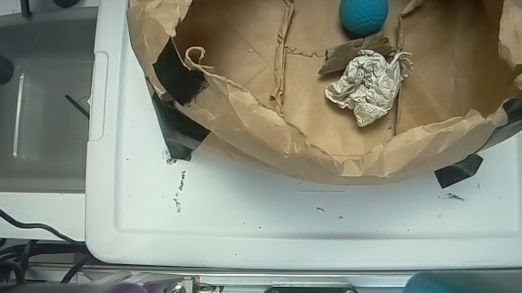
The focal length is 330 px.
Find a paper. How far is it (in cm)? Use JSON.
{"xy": [368, 85], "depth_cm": 26.3}
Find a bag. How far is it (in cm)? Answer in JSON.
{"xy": [292, 149], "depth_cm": 15.8}
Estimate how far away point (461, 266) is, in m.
0.27
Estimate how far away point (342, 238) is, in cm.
27.7
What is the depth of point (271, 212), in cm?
28.0
